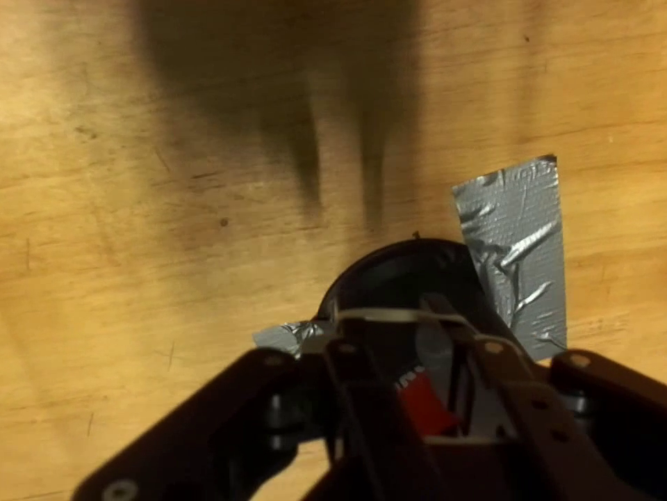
[request] Between pixel (472, 110) and pixel (653, 258), which is nearer the lens?
[reply] pixel (472, 110)
[request] Quick one: depth of pixel (286, 37) in centimeters? Leave out the unit.
[reply] 20.1
[request] I want to know how far pixel (603, 267) is from the camera. Use centimeters. Leave out the unit.
[reply] 27.9
[request] what depth is pixel (190, 442) at
Use centimeters. Leave out the unit.
[reply] 9.0
[request] How far do you reckon pixel (472, 110) is from pixel (190, 442) in centimeters? Leave out the unit.
[reply] 18.8
[request] From this vantage point, how far off is pixel (354, 181) in centimeters? Leave out the unit.
[reply] 23.4
